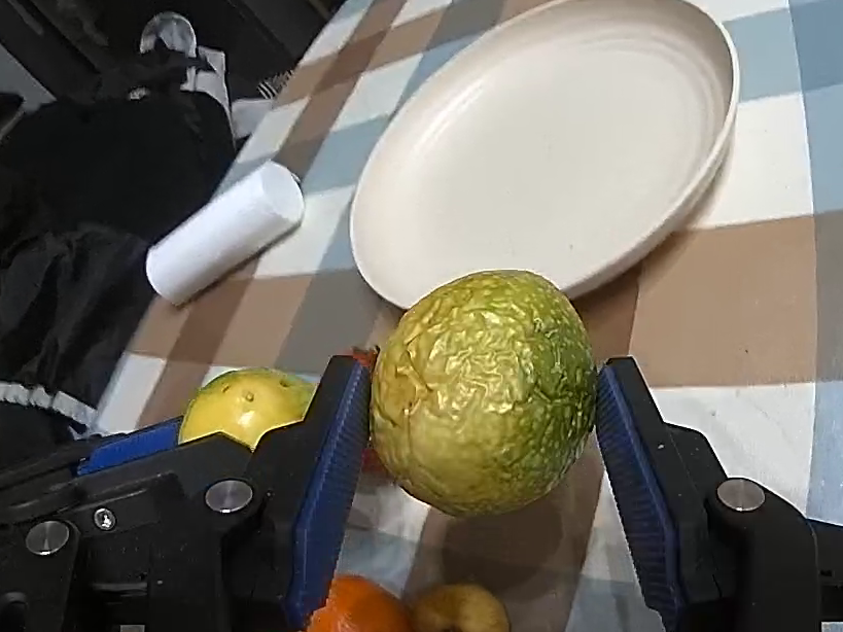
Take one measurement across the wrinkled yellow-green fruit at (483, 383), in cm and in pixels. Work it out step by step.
Physical size ≈ 4.4 cm
Edge pixels: (483, 272), (483, 515)
Size in the image = 515 - 272 = 243 px
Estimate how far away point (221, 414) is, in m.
0.147
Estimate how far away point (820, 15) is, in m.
0.259
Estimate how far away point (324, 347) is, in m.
0.310
